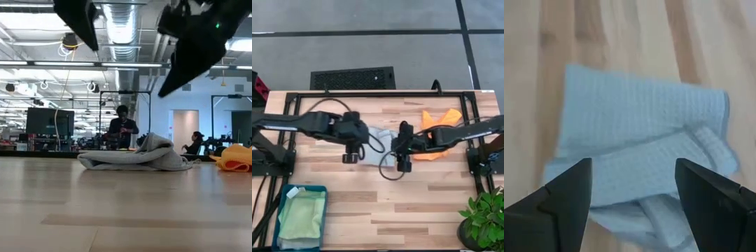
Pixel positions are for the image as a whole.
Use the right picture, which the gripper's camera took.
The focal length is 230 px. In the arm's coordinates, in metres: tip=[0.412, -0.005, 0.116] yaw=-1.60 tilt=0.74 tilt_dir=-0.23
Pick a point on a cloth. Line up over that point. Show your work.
Cloth: pixel (640, 157)
Spot straight below the gripper: (601, 188)
Offset right in the image ≈ 0.039 m
Offset up in the image ≈ 0.032 m
Image right, in the arm's axes = (cos(yaw), sin(yaw)) = (cos(-1.60), sin(-1.60)) = (-0.029, -1.000)
Image up, in the arm's axes = (-sin(yaw), cos(yaw)) = (1.000, -0.029)
Move = offset right × image right + offset up × image up = 0.039 × (-0.029, -1.000) + 0.032 × (1.000, -0.029) = (0.031, -0.040) m
Goal = tip + move = (0.412, -0.005) + (0.031, -0.040) = (0.443, -0.045) m
Distance to move = √(0.031² + (-0.040)²) = 0.051 m
Lined up to begin with (within 0.02 m)? 0.051 ≥ 0.02, so no
